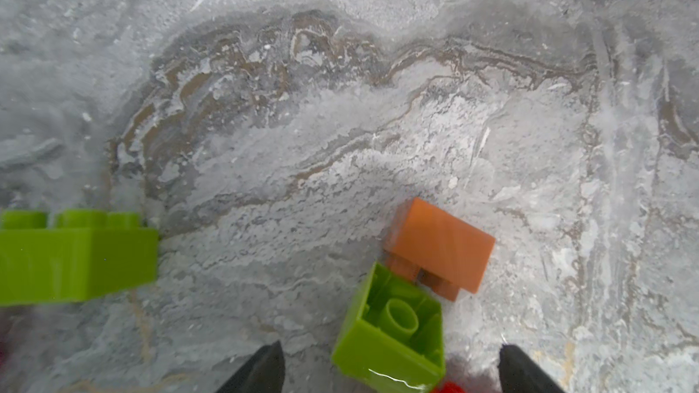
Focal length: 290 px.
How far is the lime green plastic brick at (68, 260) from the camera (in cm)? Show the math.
Physical size ≈ 2.5 cm
Opposite edges: (68, 210), (68, 301)
Size in pixels = 301 - 210 = 91 px
Distance from the camera = focal length · physical size / size in pixels = 290 · 2.5 / 91 = 8.0 cm
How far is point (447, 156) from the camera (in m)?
0.133
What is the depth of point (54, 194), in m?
0.111
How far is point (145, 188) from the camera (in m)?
0.115
